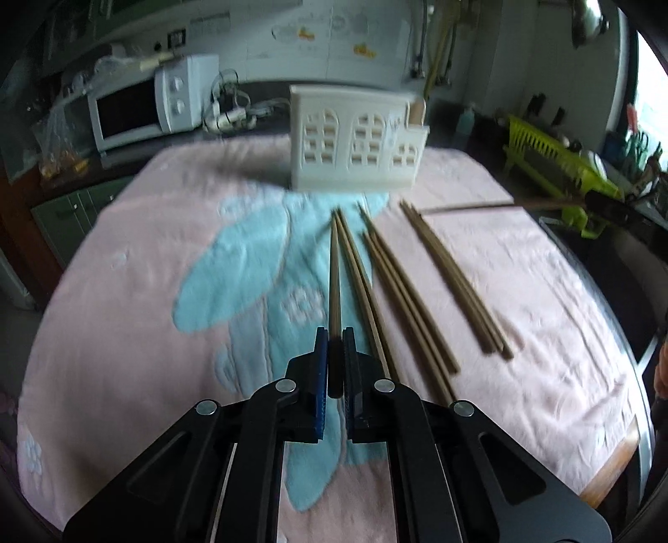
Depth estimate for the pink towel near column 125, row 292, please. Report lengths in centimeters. approximately 19.8 centimetres
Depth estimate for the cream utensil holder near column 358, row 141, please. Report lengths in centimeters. approximately 30.5 centimetres
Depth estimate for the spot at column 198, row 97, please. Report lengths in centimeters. approximately 57.5 centimetres
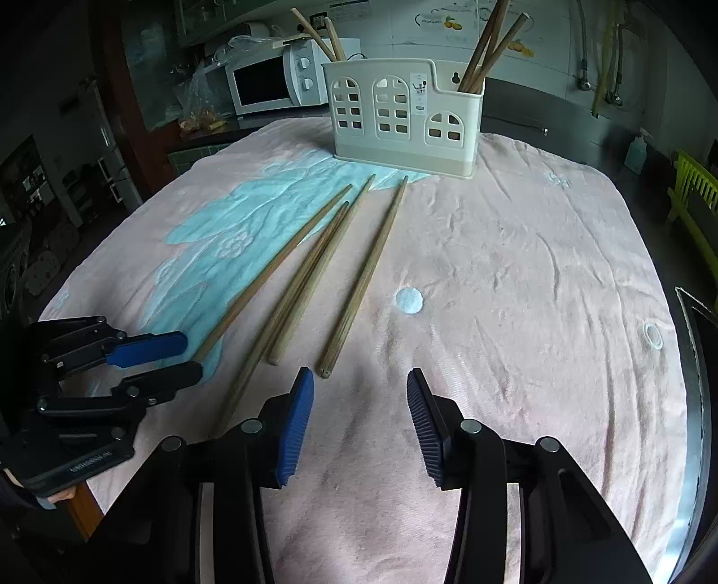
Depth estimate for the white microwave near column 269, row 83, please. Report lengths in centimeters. approximately 68.6 centimetres
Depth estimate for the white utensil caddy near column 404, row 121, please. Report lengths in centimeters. approximately 26.2 centimetres
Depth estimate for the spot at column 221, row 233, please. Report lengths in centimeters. approximately 26.0 centimetres
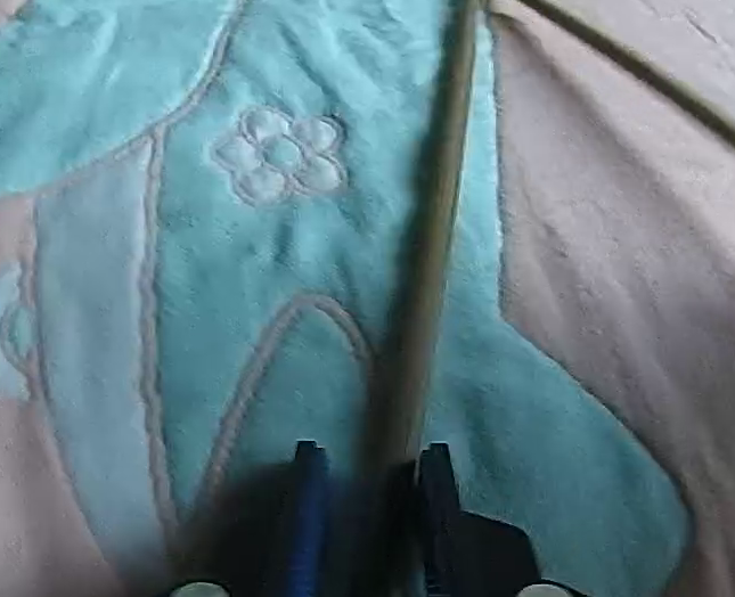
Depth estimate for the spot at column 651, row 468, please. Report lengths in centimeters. approximately 13.7 centimetres
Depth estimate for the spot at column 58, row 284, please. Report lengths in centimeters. approximately 15.0 centimetres
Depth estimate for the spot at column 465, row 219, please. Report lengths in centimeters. approximately 17.7 centimetres
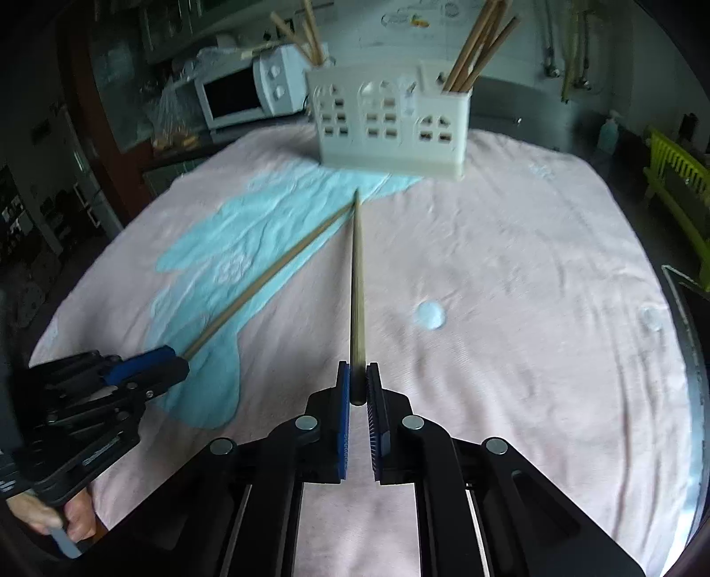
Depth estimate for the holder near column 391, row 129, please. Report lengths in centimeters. approximately 26.2 centimetres
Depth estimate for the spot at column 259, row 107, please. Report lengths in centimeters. approximately 69.5 centimetres
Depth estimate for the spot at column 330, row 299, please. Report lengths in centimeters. approximately 19.2 centimetres
